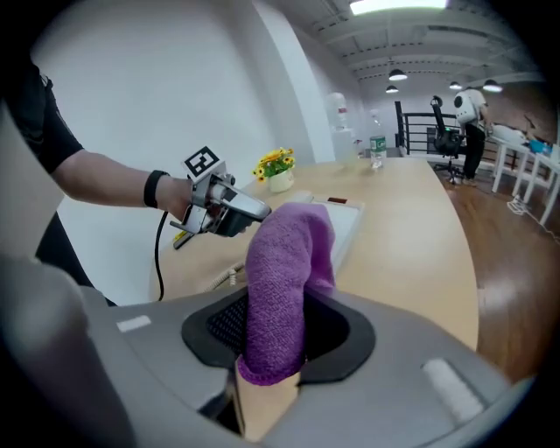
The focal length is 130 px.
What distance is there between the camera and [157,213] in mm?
539

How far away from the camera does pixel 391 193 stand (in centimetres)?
30.9

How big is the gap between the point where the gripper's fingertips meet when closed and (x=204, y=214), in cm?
16.6

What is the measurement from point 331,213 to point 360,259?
0.097 meters

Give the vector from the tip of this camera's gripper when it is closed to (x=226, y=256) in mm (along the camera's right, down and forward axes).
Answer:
(-142, 45, 234)

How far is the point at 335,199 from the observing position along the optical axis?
24.8 centimetres

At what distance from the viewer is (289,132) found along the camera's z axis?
1069mm

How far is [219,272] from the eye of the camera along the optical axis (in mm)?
298

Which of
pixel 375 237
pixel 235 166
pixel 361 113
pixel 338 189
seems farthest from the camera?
pixel 361 113

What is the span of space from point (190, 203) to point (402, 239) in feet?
1.279

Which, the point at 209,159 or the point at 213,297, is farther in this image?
the point at 209,159

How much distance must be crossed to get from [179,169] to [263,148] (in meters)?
0.657

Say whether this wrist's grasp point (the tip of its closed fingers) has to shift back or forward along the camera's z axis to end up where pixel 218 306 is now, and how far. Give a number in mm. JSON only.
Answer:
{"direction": "back", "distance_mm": 46}

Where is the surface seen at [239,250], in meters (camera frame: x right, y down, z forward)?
(-0.111, 0.080, 0.342)

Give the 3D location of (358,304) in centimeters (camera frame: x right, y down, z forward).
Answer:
(4.3, 4.7, 6.1)

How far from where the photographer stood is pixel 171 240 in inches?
23.64

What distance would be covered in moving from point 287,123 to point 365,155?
102.59 inches

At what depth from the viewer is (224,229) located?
0.221 meters

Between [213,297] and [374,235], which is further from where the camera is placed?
[374,235]

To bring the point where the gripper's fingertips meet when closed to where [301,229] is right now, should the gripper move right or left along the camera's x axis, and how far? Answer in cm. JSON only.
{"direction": "right", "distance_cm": 2.4}

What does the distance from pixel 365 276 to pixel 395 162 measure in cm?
58.4

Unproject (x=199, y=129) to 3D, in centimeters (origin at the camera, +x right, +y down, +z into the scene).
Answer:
(-48.3, -53.8, 61.9)

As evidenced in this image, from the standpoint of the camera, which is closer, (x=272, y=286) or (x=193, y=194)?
(x=272, y=286)

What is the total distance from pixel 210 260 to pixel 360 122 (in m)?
5.109

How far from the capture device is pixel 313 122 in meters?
1.037

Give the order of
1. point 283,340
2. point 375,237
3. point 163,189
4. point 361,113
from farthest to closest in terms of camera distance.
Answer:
point 361,113 > point 375,237 > point 163,189 > point 283,340

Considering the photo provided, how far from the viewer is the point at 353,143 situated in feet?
4.767
